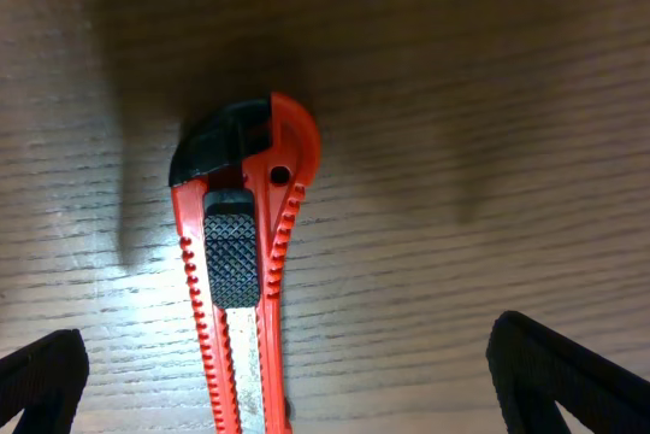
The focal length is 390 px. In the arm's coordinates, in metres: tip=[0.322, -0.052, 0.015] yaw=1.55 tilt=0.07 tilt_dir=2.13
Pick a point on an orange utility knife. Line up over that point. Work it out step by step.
Orange utility knife: at (246, 158)
Going straight down, the gripper lands at: (269, 310)
Gap right in the image ≈ -0.005 m
Gap up in the image ≈ 0.045 m
Image right, in the arm's axes = (cos(yaw), sin(yaw)) = (cos(1.55), sin(1.55)) = (0.021, 1.000)
Image up, in the arm's axes = (-sin(yaw), cos(yaw)) = (-1.000, 0.021)
Move = gap right × image right + gap up × image up = -0.005 × (0.021, 1.000) + 0.045 × (-1.000, 0.021) = (-0.045, -0.004) m
New position = tip + move = (0.322, -0.052) + (-0.045, -0.004) = (0.277, -0.056) m
Distance to move = √((-0.045)² + (-0.004)²) = 0.045 m
Lined up before moving (within 0.02 m)? 0.045 ≥ 0.02, so no
